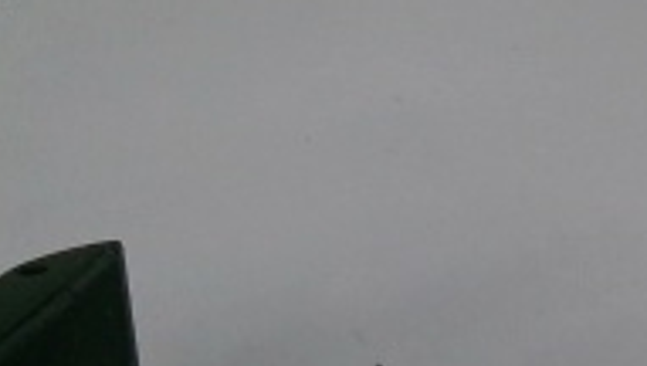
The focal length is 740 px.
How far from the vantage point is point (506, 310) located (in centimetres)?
17.2

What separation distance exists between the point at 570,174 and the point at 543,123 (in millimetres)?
20

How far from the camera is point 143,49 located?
0.220 meters

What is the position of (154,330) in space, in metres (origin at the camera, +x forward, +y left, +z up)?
(0.165, 0.036, -0.032)

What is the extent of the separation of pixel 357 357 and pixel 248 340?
0.079 ft

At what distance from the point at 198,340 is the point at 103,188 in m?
0.048

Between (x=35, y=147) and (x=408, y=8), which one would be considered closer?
(x=35, y=147)

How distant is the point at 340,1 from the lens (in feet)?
0.789

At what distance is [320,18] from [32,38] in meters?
0.080

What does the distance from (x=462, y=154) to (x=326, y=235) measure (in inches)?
1.86

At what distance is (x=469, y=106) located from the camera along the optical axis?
21.5cm

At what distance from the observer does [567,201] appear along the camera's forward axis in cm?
19.4

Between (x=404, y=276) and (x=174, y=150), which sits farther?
(x=174, y=150)

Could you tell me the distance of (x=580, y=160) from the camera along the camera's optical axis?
0.670 feet

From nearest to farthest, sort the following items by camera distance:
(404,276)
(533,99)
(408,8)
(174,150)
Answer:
(404,276), (174,150), (533,99), (408,8)

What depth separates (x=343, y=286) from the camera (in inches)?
6.84

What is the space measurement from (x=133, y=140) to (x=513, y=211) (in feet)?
0.326

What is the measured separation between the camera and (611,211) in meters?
0.193

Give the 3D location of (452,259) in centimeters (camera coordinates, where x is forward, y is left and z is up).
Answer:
(18.0, -3.2, -1.9)

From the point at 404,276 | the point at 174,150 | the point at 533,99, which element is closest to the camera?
the point at 404,276

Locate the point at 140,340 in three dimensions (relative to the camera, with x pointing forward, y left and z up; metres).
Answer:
(0.163, 0.038, -0.034)

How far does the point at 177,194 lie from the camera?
188 mm
